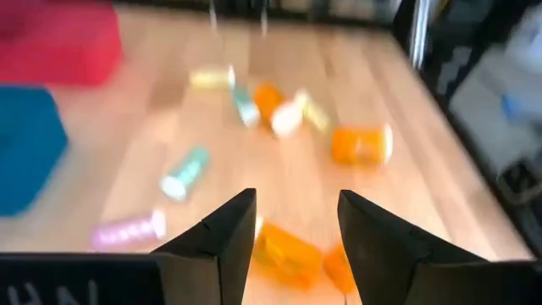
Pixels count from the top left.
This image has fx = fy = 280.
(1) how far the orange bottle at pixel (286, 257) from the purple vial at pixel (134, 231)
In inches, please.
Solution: 5.7
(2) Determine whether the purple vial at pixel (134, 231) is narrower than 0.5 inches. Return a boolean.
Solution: False
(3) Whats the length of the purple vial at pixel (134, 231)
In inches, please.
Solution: 2.7
